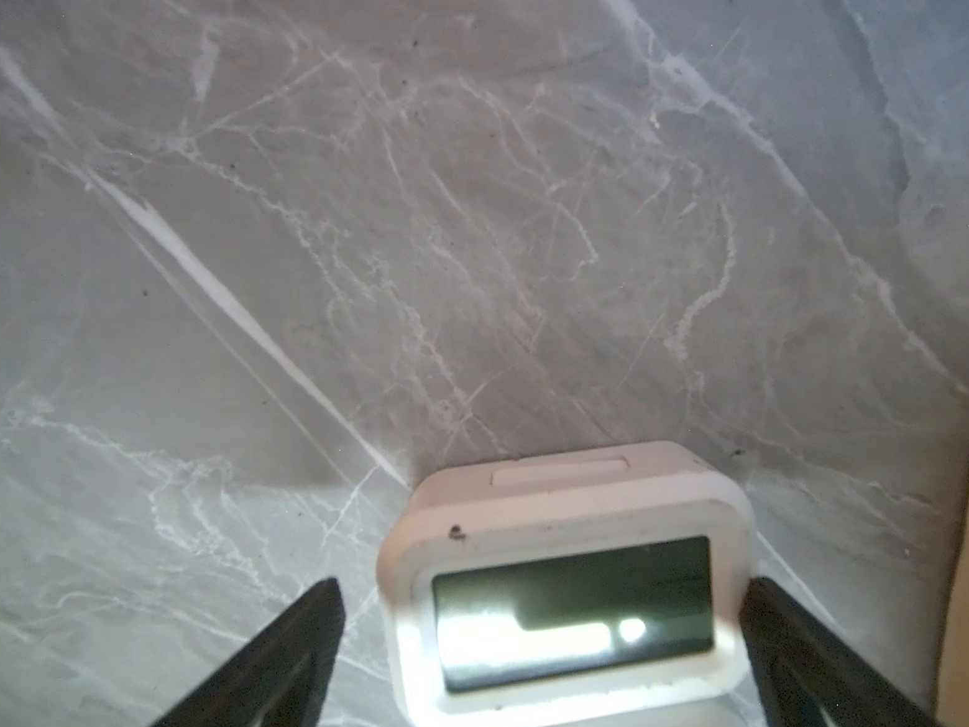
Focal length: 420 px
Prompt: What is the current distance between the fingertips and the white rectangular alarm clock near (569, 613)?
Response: 0.3 in.

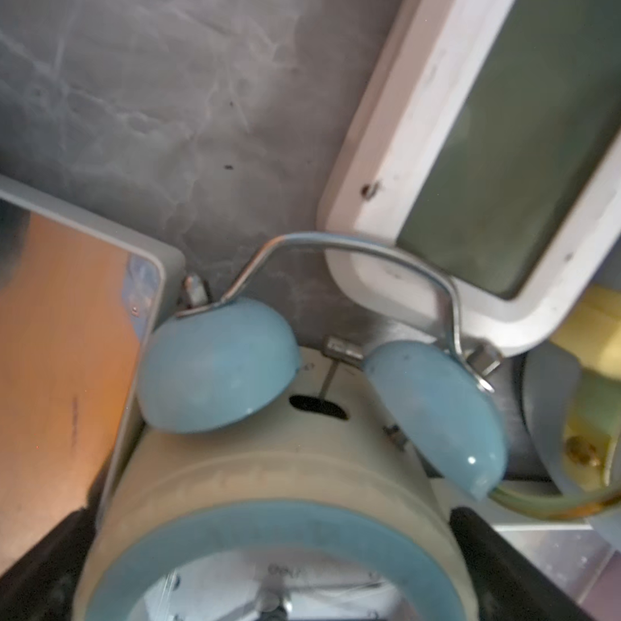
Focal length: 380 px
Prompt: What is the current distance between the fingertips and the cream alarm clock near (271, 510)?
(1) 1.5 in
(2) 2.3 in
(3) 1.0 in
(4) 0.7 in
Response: (1)

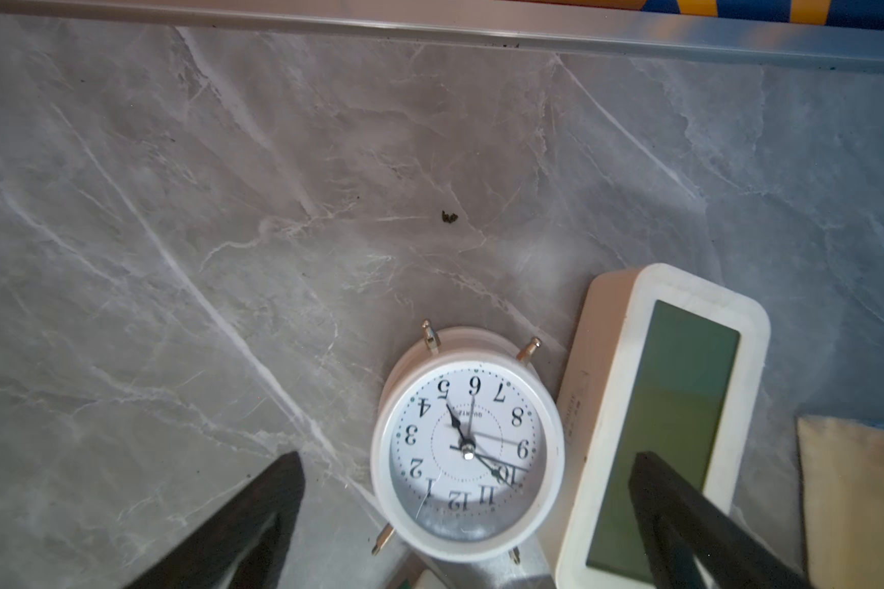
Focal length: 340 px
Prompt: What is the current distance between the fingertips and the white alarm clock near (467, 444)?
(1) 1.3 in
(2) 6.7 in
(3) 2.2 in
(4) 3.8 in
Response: (3)

